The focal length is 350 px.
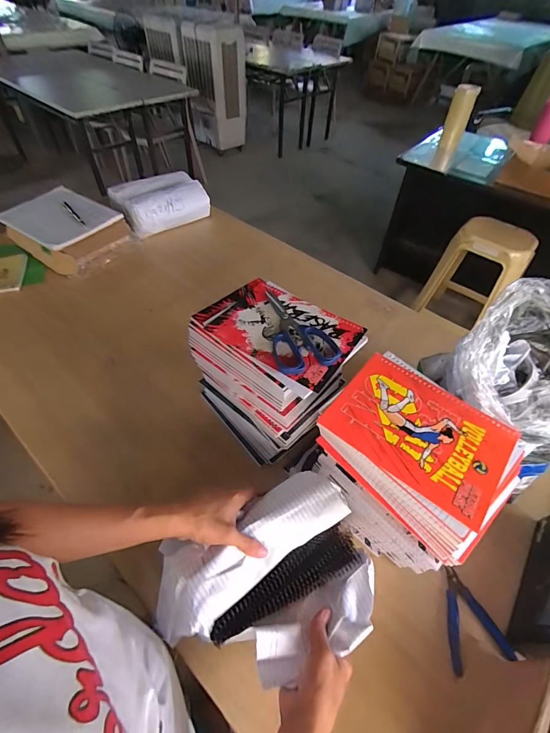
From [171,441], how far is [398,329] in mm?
594

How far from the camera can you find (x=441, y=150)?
7.532 feet

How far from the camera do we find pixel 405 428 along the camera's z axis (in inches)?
16.64

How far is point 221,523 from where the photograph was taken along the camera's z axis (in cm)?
42.7

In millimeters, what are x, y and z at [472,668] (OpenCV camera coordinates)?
(258, 393, 458)

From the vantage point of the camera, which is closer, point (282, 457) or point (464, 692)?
point (464, 692)

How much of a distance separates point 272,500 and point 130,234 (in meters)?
0.959

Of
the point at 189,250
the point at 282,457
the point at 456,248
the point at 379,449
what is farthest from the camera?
the point at 456,248

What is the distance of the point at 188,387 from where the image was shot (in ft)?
2.370

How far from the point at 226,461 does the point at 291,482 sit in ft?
0.583

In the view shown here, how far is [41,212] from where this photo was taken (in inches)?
41.97

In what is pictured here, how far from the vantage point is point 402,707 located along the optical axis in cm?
43.6

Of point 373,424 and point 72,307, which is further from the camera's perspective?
point 72,307

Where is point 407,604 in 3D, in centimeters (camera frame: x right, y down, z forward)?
(18.9, 34.0, 50.3)

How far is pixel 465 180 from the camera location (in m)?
2.023

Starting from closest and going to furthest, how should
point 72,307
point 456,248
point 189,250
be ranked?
point 72,307
point 189,250
point 456,248

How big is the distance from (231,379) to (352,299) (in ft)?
1.667

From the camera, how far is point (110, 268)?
103.0 cm

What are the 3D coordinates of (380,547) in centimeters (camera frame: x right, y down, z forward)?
(16.2, 27.6, 53.7)

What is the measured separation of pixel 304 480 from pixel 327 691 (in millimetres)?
224

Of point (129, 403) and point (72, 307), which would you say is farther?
point (72, 307)

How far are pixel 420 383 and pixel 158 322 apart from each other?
2.040 ft

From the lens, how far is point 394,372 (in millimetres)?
475
